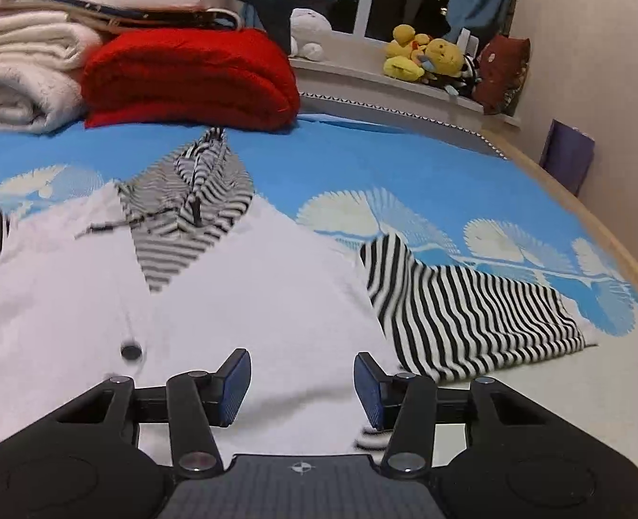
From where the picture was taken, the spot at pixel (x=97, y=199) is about 439 millimetres away.
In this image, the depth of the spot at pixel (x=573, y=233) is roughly 717 millimetres.
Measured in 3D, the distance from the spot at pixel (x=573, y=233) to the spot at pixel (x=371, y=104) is 867 millimetres.
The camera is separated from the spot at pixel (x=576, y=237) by 699 millimetres.
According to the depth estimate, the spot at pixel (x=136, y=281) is 351 millimetres from the camera.
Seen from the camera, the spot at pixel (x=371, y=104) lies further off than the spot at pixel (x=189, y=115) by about 474 millimetres.
